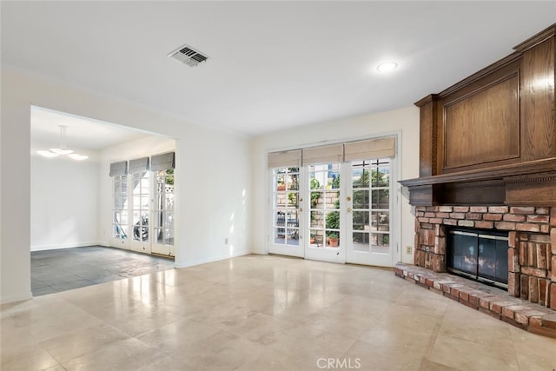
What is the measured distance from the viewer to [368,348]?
81.6 inches

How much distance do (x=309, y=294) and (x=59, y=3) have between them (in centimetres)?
351

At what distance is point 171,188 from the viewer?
19.4ft

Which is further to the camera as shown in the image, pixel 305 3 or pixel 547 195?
pixel 547 195

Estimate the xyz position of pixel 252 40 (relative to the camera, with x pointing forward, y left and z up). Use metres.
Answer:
(2.48, 0.23, 1.30)

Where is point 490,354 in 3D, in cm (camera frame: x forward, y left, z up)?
(199, -153, -122)

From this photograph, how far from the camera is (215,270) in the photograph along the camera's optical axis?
176 inches

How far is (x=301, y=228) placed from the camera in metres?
5.42

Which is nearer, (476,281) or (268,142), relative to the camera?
(476,281)

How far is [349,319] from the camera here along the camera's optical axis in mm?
2592

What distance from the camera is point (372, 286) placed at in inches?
142

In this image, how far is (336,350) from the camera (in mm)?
2051

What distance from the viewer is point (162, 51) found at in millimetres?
2674

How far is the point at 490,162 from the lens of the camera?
3109 mm

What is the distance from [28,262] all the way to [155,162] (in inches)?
124

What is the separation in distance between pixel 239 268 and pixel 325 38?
141 inches

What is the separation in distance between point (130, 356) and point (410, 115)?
4488 mm

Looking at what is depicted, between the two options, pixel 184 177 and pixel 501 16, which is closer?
pixel 501 16

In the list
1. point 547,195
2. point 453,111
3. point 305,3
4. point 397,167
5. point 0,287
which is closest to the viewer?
point 305,3

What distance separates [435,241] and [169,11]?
4.01m

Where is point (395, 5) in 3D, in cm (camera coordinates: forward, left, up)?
(205, -87, 133)

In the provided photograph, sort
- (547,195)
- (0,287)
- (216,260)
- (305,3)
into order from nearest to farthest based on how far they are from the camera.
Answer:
(305,3) → (547,195) → (0,287) → (216,260)

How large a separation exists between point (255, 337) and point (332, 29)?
2634 millimetres
